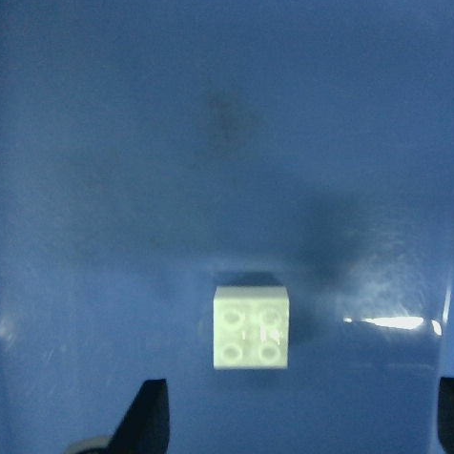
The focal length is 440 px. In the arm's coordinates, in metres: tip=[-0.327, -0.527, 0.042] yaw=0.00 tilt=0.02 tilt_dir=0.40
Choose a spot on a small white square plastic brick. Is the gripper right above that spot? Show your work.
Small white square plastic brick: at (250, 315)
Where the gripper would land: (294, 332)
Error right in the picture: about -0.020 m
Error up in the picture: about 0.016 m
Picture right, in the arm's axes = (cos(yaw), sin(yaw)) = (cos(0.00), sin(0.00)) = (1.000, 0.000)
Picture up, in the arm's axes = (-sin(yaw), cos(yaw)) = (0.000, 1.000)
Move = error right * picture right + error up * picture up = -0.020 * (1.000, 0.000) + 0.016 * (0.000, 1.000) = (-0.020, 0.016) m
Goal = tip + move = (-0.327, -0.527) + (-0.020, 0.016) = (-0.347, -0.511) m
Distance to move = sqrt((-0.020)^2 + 0.016^2) = 0.026 m
Lined up (within 0.02 m)? 0.026 >= 0.02, so no
